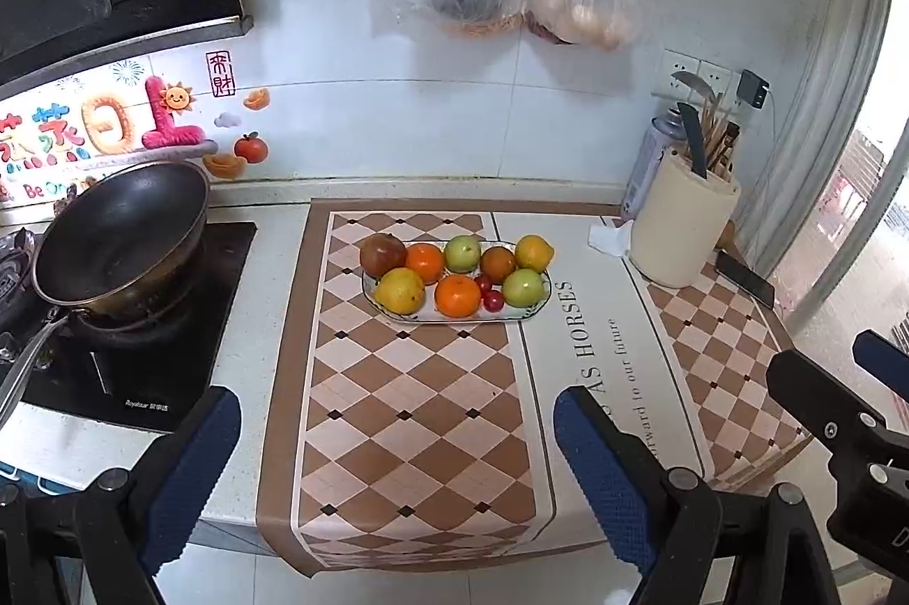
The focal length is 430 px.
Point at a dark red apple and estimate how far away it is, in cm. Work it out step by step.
Position in the image: (383, 253)
Endpoints: (360, 265), (402, 242)
Size in the image = √((402 - 360)² + (265 - 242)²) = 48 px
Actual size ≈ 6.7 cm
Distance = focal length · actual size / size in the image = 430 · 6.7 / 48 = 60.0 cm
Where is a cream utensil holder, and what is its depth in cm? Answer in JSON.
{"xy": [682, 232], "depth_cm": 56.3}
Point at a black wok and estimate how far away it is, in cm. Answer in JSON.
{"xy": [124, 236], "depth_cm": 61.3}
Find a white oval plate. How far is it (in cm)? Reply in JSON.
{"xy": [526, 310], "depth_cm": 58.3}
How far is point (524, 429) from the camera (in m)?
0.476
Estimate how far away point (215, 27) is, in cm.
45.9
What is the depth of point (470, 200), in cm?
78.2
